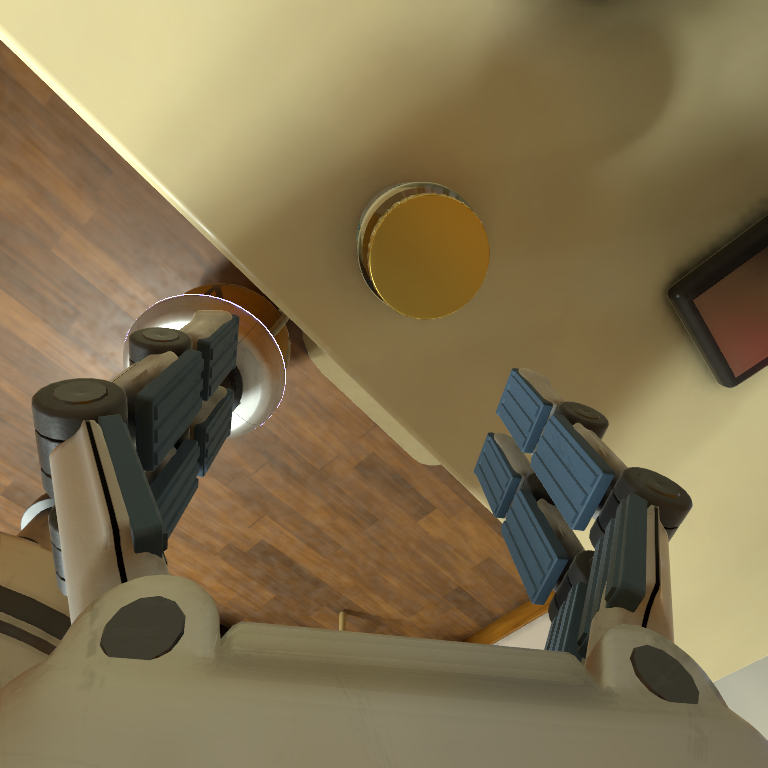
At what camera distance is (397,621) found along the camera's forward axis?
6.280ft

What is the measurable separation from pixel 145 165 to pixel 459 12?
0.817ft

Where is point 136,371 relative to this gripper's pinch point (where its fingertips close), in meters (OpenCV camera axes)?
(-0.051, -0.014, -0.053)

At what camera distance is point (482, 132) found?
1.054ft

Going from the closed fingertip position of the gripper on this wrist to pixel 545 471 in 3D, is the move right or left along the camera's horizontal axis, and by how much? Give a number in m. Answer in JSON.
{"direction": "right", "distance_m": 0.052}

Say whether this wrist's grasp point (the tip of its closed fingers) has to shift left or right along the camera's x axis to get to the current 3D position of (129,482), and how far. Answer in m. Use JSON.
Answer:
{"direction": "left", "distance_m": 0.033}

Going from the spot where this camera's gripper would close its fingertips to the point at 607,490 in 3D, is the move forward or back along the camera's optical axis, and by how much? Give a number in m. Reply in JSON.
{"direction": "back", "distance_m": 0.040}

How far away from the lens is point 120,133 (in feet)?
1.011

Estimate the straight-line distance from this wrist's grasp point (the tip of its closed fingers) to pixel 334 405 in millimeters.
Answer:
1297

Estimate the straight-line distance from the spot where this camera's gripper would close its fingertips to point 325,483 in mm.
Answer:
1479

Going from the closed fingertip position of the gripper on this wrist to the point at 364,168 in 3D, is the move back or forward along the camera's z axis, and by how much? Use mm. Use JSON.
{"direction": "forward", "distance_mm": 179}

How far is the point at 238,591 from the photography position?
1776 mm

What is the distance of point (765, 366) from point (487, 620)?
74.98 inches

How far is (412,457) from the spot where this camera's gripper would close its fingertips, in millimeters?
1416

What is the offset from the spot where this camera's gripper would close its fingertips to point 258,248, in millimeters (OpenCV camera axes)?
(-97, -122, 199)

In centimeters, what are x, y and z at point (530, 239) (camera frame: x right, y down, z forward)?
(12.3, -12.2, 35.7)

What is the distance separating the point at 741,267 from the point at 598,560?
0.391 m

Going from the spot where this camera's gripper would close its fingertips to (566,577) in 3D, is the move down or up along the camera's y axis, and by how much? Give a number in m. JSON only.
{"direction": "down", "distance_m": 0.041}

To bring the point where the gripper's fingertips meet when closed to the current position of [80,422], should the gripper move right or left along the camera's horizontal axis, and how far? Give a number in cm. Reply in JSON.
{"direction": "left", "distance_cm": 4.9}

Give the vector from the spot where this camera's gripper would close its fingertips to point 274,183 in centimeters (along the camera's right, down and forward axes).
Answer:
(-7.9, -16.6, 17.9)
